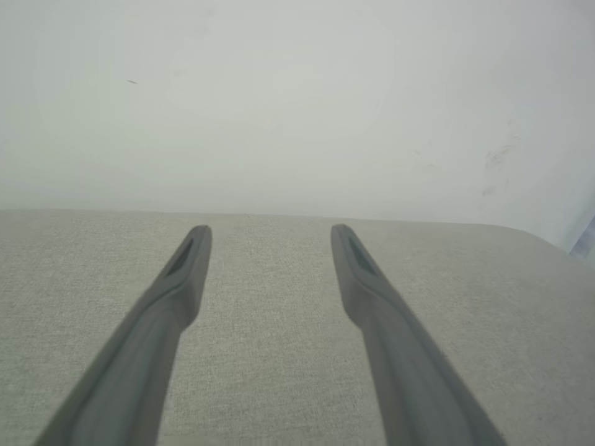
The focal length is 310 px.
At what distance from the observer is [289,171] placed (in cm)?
63.7

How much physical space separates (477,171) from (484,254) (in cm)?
36.4

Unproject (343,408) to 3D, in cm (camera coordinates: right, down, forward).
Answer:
(3.4, 13.7, 22.8)

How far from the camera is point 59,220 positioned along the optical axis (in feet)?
1.227

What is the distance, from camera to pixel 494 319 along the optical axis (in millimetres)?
347

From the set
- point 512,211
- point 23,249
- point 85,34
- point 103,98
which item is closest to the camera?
point 23,249

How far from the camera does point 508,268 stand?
0.462 meters

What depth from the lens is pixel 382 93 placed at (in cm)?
60.6

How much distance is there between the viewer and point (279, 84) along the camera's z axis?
0.546m

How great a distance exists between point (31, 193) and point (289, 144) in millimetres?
491

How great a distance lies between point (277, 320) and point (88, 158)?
473 millimetres

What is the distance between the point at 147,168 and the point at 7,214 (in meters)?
0.230

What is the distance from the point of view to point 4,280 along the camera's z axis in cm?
26.4

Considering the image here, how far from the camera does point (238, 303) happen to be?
0.965ft

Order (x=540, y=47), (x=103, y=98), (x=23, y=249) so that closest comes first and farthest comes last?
(x=23, y=249), (x=103, y=98), (x=540, y=47)

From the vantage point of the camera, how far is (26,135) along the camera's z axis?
477mm

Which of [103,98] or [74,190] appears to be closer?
[103,98]

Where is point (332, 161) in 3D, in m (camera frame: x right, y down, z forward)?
(0.076, -0.133, 0.651)

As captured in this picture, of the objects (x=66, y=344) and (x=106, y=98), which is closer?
(x=66, y=344)

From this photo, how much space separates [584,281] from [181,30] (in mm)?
756

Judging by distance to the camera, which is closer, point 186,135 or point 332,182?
point 186,135

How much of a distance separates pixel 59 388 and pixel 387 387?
23.7 cm

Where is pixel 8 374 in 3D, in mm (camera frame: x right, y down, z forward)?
(-200, 106, 196)
